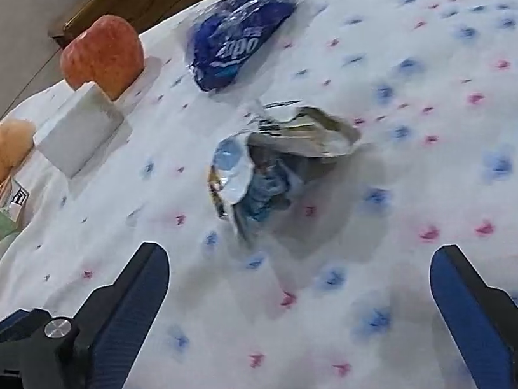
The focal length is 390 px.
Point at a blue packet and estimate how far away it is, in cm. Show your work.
Pixel: (240, 22)
Edges: (211, 7), (258, 48)
Apparent size = sqrt((258 - 211)**2 + (48 - 7)**2) = 62 px
Real size ~ 4.5 cm
Distance from the camera = focal length * real size / apparent size = 390 * 4.5 / 62 = 28.3 cm
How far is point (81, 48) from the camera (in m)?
0.334
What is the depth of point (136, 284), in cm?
9.3
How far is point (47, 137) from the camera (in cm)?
28.8
